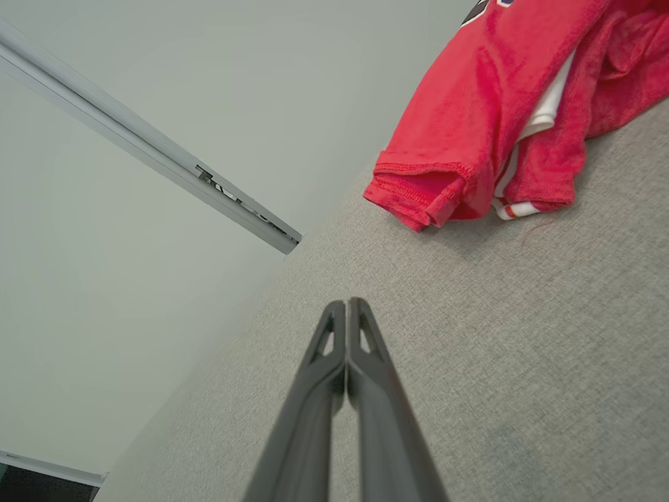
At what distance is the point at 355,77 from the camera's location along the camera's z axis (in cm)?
59.1

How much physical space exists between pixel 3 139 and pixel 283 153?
411 millimetres

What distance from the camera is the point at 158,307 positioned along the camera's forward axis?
66.9 centimetres

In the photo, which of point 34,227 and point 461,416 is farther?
point 34,227

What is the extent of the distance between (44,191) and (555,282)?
685 mm

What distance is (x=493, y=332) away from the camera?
7.20 inches

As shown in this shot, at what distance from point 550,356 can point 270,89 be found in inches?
21.68

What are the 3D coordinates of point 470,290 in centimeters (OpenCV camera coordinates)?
(8.4, 2.5, 21.2)

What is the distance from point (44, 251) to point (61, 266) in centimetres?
3.5

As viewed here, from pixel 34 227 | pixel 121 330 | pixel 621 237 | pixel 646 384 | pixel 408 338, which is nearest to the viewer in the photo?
pixel 646 384

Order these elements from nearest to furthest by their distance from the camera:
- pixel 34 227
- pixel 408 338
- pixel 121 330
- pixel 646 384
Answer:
1. pixel 646 384
2. pixel 408 338
3. pixel 34 227
4. pixel 121 330

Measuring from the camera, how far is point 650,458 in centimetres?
11.1

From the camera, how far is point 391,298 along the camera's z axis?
10.33 inches

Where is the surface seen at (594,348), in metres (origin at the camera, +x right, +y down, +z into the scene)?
(0.113, 0.042, 0.144)

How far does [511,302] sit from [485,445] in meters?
0.075

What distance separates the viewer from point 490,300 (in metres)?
0.196

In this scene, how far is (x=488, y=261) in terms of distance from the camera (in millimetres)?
214

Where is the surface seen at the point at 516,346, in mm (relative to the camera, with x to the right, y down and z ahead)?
(92, 48, 169)

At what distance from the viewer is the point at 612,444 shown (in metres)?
0.120

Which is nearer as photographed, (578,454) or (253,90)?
(578,454)

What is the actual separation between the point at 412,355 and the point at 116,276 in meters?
0.602

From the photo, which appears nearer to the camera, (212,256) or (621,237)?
(621,237)

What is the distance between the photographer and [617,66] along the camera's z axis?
0.553 feet
